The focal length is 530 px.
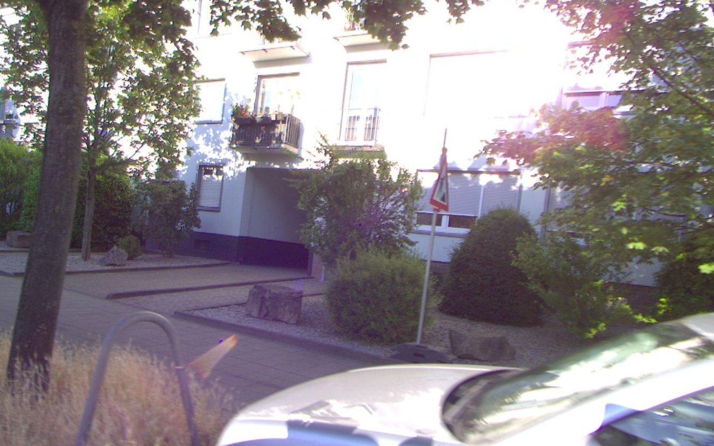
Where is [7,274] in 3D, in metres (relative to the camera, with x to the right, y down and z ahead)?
(-7.61, 1.07, 10.97)

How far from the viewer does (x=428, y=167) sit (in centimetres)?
1457

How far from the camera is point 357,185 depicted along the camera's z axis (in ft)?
32.4

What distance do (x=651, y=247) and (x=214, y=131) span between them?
571 inches

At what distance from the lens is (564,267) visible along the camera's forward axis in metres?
9.02

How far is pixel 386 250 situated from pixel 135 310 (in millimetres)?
4653

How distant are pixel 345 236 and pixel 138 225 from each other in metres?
9.26

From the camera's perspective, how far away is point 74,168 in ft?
12.7

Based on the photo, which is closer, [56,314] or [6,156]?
[56,314]

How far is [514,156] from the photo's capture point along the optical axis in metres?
7.43

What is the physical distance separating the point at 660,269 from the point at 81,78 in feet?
39.5

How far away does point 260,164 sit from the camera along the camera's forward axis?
1746cm

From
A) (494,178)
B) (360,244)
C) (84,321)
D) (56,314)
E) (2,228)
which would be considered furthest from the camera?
(2,228)

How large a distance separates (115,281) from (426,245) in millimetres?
7878

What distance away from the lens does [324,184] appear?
9.82 metres

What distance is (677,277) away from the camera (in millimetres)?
10217

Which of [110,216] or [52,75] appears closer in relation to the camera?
[52,75]

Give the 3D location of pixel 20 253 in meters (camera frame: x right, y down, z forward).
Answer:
(-10.00, 0.85, 15.06)

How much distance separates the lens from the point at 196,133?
18817 mm

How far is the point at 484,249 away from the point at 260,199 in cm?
964

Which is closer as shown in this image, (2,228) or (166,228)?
(166,228)

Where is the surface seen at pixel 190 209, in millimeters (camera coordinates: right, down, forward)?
(-5299, -416, 16603)

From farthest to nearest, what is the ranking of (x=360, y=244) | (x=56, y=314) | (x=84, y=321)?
(x=360, y=244), (x=84, y=321), (x=56, y=314)
